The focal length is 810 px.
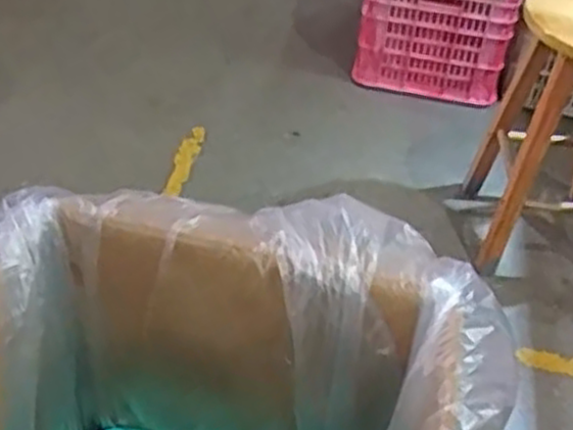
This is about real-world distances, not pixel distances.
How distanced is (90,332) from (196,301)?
13.8 centimetres

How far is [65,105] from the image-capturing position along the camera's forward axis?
181.3 cm

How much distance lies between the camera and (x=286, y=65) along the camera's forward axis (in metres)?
1.914

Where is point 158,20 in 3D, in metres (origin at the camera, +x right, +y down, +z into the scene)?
(-0.293, -0.446, 1.866)

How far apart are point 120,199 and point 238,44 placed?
1259mm

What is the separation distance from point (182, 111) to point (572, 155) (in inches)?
32.87

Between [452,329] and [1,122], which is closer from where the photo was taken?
[452,329]

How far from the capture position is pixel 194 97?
1.798 metres

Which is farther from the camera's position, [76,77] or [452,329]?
[76,77]

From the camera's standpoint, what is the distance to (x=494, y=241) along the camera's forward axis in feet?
4.782

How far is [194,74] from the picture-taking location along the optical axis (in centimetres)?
181.5

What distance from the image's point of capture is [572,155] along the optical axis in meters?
1.597

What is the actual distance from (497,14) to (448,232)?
20.31 inches

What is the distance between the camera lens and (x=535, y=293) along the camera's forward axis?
1509 mm

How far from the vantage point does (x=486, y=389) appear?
607mm

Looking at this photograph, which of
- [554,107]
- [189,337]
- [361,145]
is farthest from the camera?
[361,145]

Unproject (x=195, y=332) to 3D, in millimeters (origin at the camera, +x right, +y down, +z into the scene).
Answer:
(-85, 110, 755)

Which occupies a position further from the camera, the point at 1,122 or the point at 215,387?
the point at 1,122

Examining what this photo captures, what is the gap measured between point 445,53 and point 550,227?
0.481 m

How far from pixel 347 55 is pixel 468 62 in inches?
12.99

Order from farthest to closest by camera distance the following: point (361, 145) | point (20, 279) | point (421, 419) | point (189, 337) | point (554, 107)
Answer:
point (361, 145)
point (554, 107)
point (189, 337)
point (20, 279)
point (421, 419)

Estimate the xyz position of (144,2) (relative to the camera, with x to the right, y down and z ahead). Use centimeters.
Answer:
(-32.9, -49.3, 188.5)

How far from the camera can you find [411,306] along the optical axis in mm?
659
